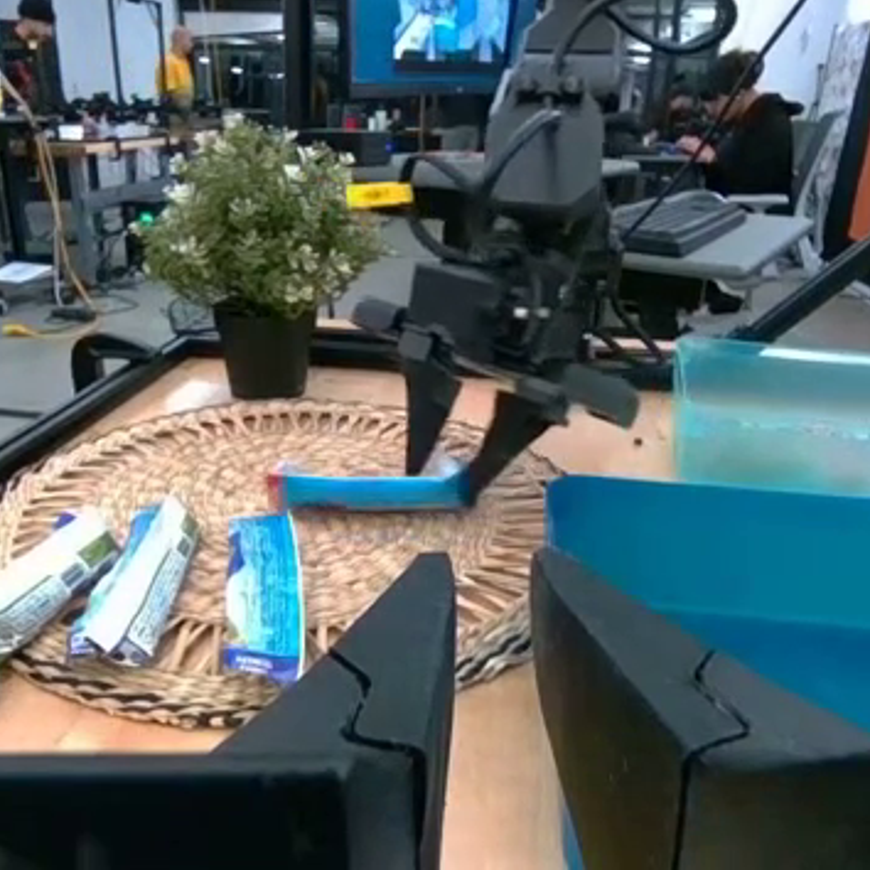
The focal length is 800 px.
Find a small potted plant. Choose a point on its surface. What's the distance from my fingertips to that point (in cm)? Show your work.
Where the fingertips would meet: at (486, 575), depth ≈ 11.0 cm
Small potted plant: at (261, 242), depth ≈ 58.9 cm
Ahead = object depth − fingertip depth = 58.9 − 11.0 = 47.9 cm
Right of the fingertips ≈ -12.2 cm
Down from the fingertips ≈ -16.3 cm
Distance = √(ahead² + right² + down²) = √(47.9² + (-12.2)² + (-16.3)²) = 52.0 cm
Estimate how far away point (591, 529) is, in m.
0.388
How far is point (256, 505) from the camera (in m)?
0.493
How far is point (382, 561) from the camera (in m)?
0.439
